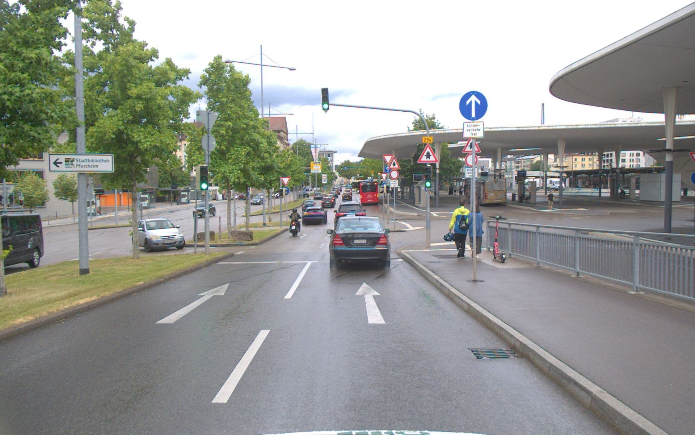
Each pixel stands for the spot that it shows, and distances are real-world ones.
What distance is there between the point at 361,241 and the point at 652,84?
18022 mm

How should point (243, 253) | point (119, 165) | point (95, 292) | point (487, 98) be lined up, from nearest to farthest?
point (95, 292)
point (487, 98)
point (119, 165)
point (243, 253)

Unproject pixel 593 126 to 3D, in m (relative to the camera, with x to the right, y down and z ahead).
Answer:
(22.56, -7.80, 54.84)

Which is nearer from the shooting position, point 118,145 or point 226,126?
point 118,145

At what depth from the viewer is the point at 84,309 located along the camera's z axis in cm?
924

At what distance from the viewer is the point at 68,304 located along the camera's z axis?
941cm

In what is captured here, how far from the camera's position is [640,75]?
80.6ft

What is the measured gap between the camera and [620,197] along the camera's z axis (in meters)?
73.2

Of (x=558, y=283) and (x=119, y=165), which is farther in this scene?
(x=119, y=165)

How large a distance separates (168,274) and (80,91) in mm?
6643

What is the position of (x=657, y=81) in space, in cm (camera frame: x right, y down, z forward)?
(1315, -546, 2524)

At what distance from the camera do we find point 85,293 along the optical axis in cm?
1085

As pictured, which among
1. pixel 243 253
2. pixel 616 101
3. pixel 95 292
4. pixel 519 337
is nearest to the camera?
pixel 519 337

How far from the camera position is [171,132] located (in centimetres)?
1862

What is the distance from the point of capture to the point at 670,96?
26.6m

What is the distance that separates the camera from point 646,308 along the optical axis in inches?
323

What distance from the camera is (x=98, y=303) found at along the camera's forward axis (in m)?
9.70

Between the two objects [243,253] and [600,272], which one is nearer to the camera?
[600,272]

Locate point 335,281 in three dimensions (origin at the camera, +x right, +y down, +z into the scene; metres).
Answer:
(-0.40, 1.46, 13.35)

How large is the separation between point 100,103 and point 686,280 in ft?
51.0

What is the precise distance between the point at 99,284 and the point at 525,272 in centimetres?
924

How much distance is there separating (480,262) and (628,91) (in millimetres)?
16181

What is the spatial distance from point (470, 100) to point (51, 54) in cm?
803
